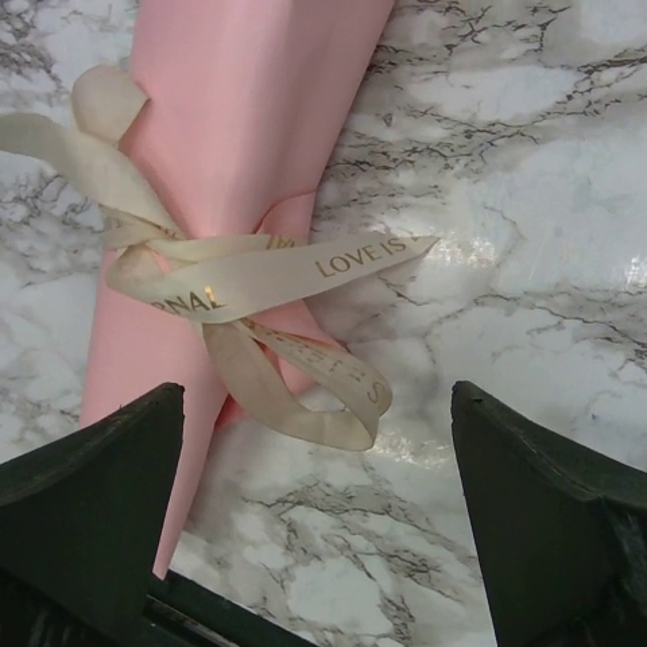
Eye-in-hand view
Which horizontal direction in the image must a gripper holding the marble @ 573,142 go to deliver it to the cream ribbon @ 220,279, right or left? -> left
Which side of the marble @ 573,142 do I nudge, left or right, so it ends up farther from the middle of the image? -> left
